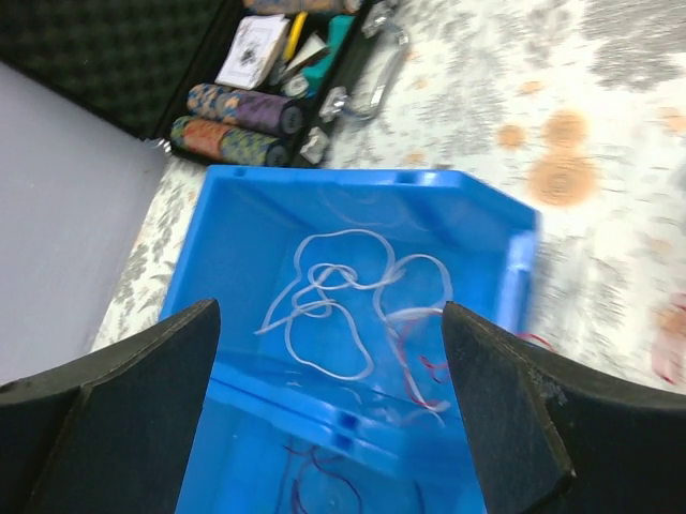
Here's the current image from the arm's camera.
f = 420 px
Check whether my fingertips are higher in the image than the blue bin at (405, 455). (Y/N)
Y
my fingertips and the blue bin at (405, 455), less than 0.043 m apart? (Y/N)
N
